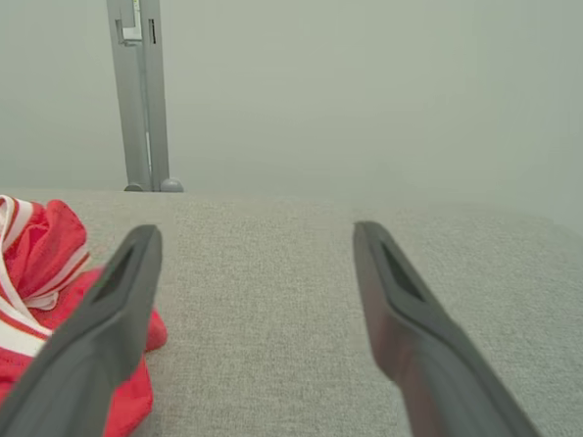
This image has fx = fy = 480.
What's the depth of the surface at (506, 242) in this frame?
Approx. 0.452 meters.
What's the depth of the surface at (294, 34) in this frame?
Approx. 0.715 meters.
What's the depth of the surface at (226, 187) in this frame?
Approx. 0.835 meters.
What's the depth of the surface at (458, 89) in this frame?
Approx. 0.767 meters.
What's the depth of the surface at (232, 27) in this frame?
Approx. 0.704 meters.
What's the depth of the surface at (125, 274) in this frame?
Approx. 0.089 meters.
